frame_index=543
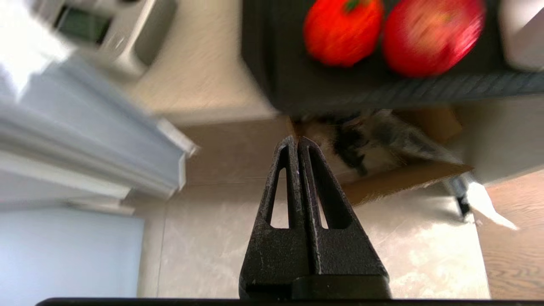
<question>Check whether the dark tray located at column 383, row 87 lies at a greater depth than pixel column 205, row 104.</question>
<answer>No</answer>
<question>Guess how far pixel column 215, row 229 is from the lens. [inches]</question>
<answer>45.9 inches</answer>
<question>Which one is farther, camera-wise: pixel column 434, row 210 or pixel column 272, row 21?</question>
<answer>Pixel column 434, row 210</answer>
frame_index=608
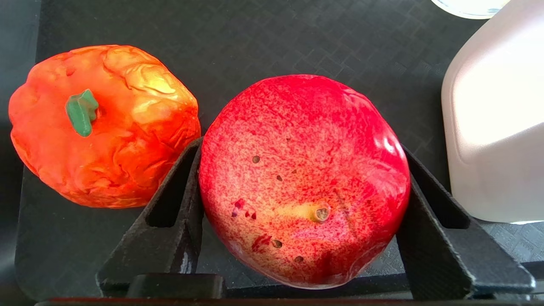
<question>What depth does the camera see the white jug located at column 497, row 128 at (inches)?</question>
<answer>5.0 inches</answer>
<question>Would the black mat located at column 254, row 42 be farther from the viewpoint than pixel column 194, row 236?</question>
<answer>Yes</answer>
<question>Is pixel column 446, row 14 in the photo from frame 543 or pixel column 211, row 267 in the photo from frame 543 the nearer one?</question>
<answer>Pixel column 446, row 14 in the photo from frame 543</answer>
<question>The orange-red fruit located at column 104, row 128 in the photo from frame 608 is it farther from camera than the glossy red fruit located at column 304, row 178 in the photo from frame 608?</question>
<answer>Yes</answer>
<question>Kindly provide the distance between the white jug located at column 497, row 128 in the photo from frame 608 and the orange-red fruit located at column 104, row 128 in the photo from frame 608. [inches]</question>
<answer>6.6 inches</answer>
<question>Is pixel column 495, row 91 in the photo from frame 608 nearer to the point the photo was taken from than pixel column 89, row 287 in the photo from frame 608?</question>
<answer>Yes</answer>
